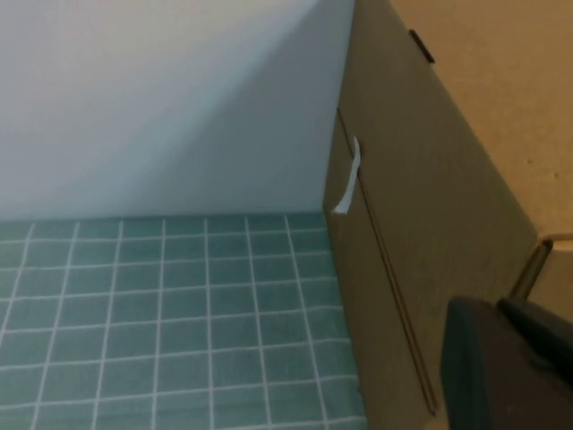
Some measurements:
pixel of the wall:
(162, 90)
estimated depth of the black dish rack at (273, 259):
no black dish rack in view
farther target (point (50, 113), point (316, 232)):
point (316, 232)
